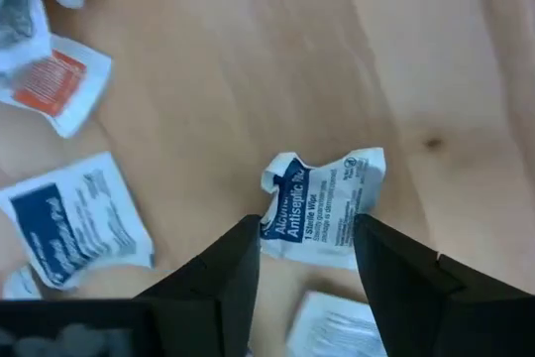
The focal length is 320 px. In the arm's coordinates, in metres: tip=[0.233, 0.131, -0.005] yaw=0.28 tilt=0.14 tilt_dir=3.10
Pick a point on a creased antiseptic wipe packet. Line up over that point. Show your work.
Creased antiseptic wipe packet: at (320, 208)
Where the gripper would land: (315, 229)
Gap right in the picture ≈ 0.002 m
Gap up in the picture ≈ 0.009 m
Picture right, in the arm's axes = (cos(yaw), sin(yaw)) = (cos(0.28), sin(0.28)) = (0.961, 0.276)
Picture up, in the arm's axes = (-sin(yaw), cos(yaw)) = (-0.276, 0.961)
Move = gap right * picture right + gap up * picture up = 0.002 * (0.961, 0.276) + 0.009 * (-0.276, 0.961) = (-0.001, 0.009) m
Goal = tip + move = (0.233, 0.131) + (-0.001, 0.009) = (0.232, 0.140) m
Distance to move = sqrt((-0.001)^2 + 0.009^2) = 0.009 m
Already lined up (within 0.02 m)? 0.009 < 0.02, so yes
